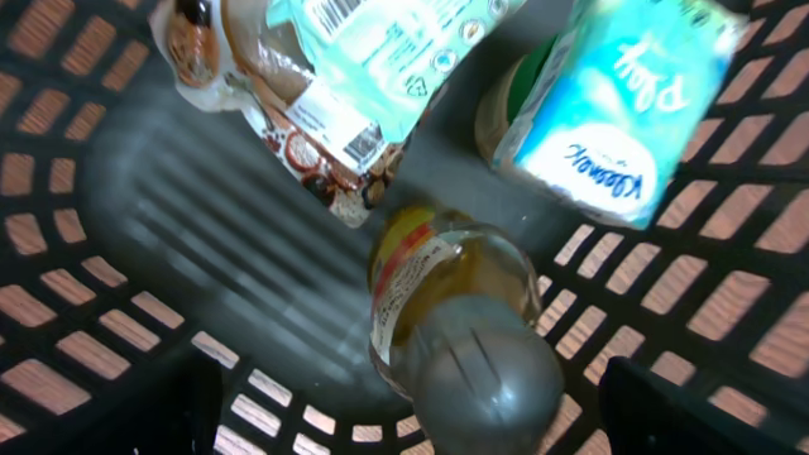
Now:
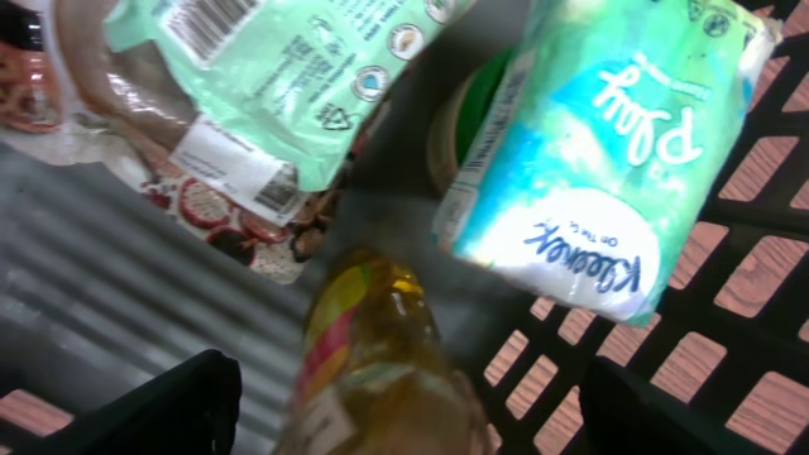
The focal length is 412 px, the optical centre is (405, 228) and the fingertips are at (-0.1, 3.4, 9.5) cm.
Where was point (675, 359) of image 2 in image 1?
[666, 277]
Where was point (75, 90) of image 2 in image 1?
[231, 54]
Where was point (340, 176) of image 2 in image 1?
[408, 137]
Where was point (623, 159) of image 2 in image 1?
[633, 107]
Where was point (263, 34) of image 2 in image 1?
[373, 18]
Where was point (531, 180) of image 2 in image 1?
[569, 116]
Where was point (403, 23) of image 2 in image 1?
[470, 18]
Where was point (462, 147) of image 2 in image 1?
[513, 108]
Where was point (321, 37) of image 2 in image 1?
[411, 25]
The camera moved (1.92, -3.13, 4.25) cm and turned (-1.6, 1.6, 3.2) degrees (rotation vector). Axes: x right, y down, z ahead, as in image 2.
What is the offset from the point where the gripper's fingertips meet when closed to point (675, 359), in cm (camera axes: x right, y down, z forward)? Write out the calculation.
Same point in image 1: (666, 277)
Lens distortion: small
With the camera's turn undone = (666, 277) rotated by (1.6, -1.6, -3.2) degrees = (652, 251)
Shift in y = 251 − 359 = -108 px
Pixels from centre = 251 − 228 = 23 px
Depth = (focal length × move down − pixels from centre × move ahead) / shift = (412 × (-3.13) − 23 × 4.25) / (-108) = (-1289.56 − 97.75) / (-108) = -1387.31 / (-108) = 12.8 cm
Right of the camera ≈ 8.5 cm
Down from the camera ≈ 4.2 cm
From the fingertips = (right, down, depth) − fingertips = (8.5, 4.2, 12.8) − (-0.1, 3.4, 9.5) = (8.6, 0.8, 3.3) cm
Between the fingers? no
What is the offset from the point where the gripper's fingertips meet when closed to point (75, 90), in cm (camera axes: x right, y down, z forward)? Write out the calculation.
Same point in image 1: (231, 54)
Lens distortion: small
With the camera's turn undone = (231, 54) rotated by (1.6, -1.6, -3.2) degrees = (205, 49)
Shift in x = 205 − 75 = 130 px
Pixels from centre = 205 − 405 = -200 px
Depth = (focal length × move right − pixels from centre × move ahead) / shift = (412 × 1.92 − (-200) × 4.25) / 130 = (791.04 − (-850)) / 130 = 1641.04 / 130 = 12.6 cm
Right of the camera ≈ -10.3 cm
Down from the camera ≈ -4.3 cm
From the fingertips = (right, down, depth) − fingertips = (-10.3, -4.3, 12.6) − (-0.1, 3.4, 9.5) = (-10.2, -7.7, 3.1) cm
Between the fingers? no
